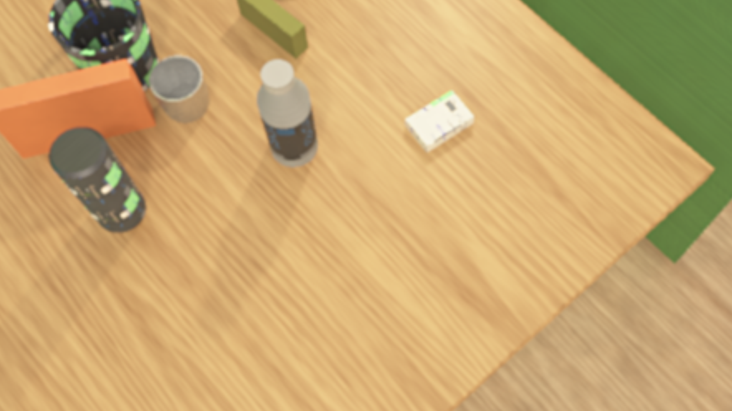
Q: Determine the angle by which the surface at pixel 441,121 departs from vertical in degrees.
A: About 90 deg.
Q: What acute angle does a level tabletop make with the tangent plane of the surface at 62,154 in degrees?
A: About 1 deg.
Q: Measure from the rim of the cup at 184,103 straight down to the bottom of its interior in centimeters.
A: About 5 cm.
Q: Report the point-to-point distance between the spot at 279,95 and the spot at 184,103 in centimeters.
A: About 14 cm.
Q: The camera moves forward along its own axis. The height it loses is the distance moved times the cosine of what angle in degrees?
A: About 25 deg.
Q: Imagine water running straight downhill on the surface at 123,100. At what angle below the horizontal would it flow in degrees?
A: About 90 deg.
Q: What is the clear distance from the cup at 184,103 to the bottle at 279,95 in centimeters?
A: About 8 cm.
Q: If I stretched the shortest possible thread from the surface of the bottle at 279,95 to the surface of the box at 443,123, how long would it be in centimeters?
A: About 10 cm.
